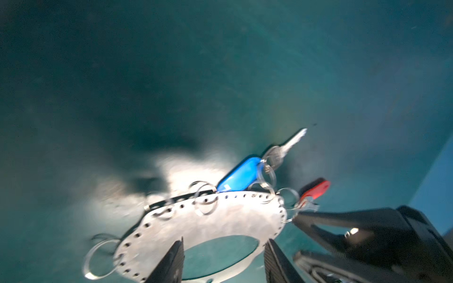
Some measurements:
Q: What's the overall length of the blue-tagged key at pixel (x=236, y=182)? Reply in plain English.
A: Somewhere around 38 millimetres.
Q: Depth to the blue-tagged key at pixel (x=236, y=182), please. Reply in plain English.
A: Approximately 139 millimetres.
